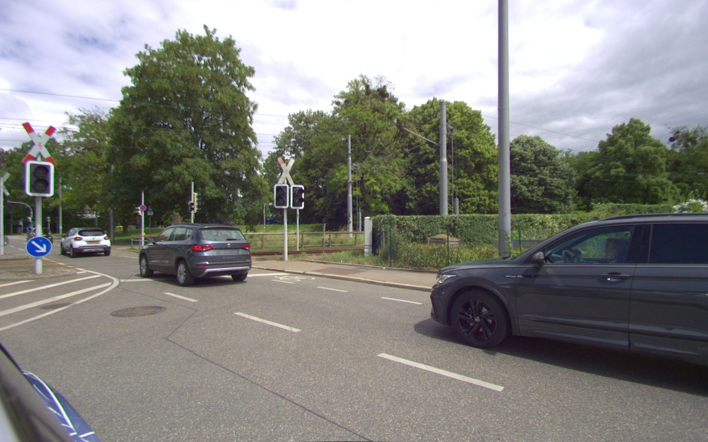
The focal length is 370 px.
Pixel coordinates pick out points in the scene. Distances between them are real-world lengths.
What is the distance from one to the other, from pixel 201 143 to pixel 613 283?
1363 inches

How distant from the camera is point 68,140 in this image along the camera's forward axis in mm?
43673

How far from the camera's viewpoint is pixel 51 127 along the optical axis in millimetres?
11191

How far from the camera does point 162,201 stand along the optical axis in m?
32.2

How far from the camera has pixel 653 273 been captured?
352cm

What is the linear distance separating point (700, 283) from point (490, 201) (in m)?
38.9

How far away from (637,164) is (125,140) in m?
69.4

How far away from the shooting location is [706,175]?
60492 mm

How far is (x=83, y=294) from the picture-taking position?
26.6 feet

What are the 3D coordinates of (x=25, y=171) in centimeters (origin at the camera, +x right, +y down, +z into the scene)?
(-6450, -935, 7360)

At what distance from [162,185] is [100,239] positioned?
34.5 ft

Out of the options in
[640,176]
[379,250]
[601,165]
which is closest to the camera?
[379,250]

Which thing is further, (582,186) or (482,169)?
(582,186)

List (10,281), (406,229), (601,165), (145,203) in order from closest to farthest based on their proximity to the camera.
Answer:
(10,281) → (406,229) → (145,203) → (601,165)

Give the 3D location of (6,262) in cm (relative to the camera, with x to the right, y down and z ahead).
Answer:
(-1646, 198, 1772)

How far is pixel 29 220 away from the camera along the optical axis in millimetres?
65413

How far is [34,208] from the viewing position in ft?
236

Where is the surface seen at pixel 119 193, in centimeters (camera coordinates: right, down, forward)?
(-1828, -199, 2934)

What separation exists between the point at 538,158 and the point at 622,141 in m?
14.4

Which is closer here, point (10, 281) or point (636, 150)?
point (10, 281)

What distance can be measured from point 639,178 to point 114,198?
69.2 m

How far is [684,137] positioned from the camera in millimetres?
67023
